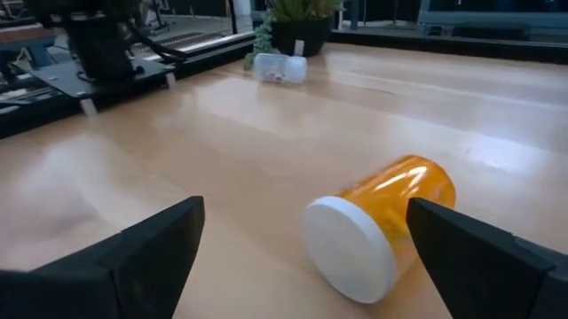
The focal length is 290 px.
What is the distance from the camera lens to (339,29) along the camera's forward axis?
55.0 cm

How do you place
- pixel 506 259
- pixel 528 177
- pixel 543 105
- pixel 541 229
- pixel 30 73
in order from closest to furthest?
pixel 506 259 → pixel 541 229 → pixel 528 177 → pixel 543 105 → pixel 30 73

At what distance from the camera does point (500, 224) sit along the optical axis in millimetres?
152

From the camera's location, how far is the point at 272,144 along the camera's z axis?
0.797 ft

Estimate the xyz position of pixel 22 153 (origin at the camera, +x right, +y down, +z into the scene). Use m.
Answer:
(-0.244, -0.004, 0.265)

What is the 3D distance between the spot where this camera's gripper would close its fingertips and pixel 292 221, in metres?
0.062

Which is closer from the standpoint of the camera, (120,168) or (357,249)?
(357,249)

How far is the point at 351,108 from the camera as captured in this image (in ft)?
0.955

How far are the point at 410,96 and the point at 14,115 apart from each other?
41.3 cm

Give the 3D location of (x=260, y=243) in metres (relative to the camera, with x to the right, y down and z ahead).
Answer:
(-0.013, 0.047, 0.157)

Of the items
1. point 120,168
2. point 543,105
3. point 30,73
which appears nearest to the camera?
point 120,168

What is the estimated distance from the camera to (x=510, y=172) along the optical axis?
0.616 ft

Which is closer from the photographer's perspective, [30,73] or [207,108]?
[207,108]

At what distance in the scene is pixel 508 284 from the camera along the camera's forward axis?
2.64 inches

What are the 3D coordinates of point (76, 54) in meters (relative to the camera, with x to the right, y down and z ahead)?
(-0.244, -0.121, 0.335)

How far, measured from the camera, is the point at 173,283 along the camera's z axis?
8.1 cm

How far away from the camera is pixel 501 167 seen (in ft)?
0.633

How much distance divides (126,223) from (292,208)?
103mm

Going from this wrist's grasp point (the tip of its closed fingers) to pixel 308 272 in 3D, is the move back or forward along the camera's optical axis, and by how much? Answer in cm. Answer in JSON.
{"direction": "forward", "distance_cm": 3.0}

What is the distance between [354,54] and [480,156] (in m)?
0.300

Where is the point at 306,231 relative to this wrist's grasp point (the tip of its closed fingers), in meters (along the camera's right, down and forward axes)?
(-0.001, 0.014, 0.018)

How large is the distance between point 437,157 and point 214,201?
16.1 cm

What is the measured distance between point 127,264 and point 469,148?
23.4 cm

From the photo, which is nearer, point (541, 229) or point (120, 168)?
point (541, 229)

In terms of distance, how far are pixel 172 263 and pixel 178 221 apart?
1.1cm

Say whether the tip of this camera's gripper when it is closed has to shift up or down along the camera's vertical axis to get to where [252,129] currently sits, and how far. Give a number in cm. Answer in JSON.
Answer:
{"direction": "up", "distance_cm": 4.5}

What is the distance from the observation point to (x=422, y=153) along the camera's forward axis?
0.213 metres
